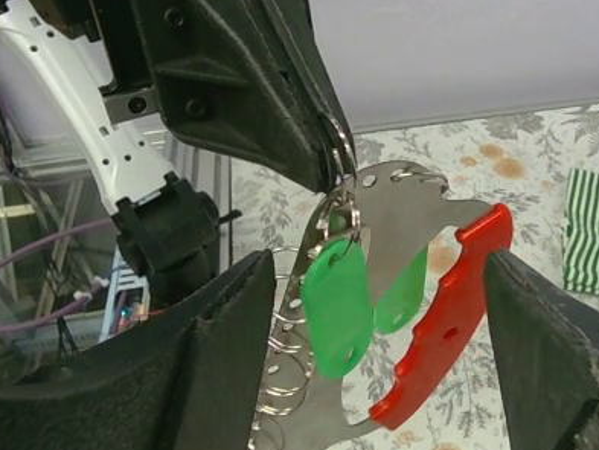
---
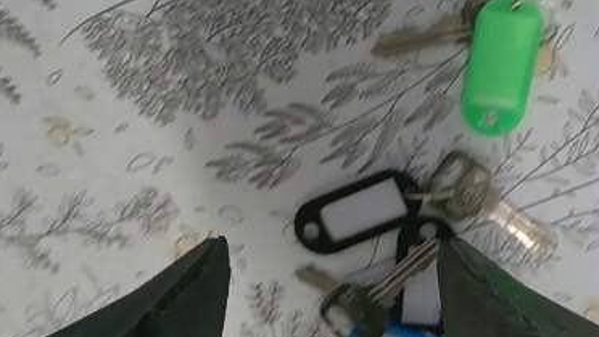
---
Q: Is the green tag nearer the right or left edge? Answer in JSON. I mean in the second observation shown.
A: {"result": "right"}
